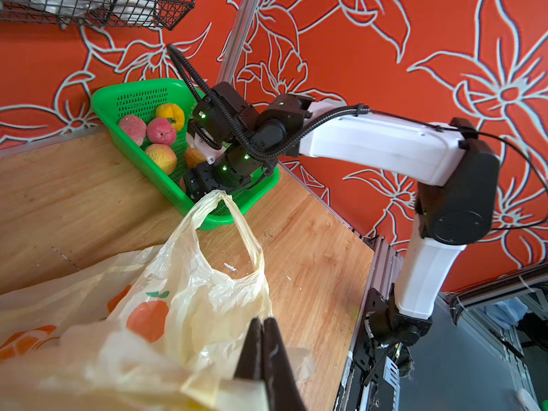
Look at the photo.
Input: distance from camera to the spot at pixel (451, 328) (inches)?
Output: 27.5
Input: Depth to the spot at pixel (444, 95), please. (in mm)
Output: 544
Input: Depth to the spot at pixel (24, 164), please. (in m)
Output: 0.387
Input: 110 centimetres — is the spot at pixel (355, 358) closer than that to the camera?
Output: Yes
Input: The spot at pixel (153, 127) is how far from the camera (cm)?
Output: 50.7
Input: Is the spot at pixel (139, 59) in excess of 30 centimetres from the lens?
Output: Yes
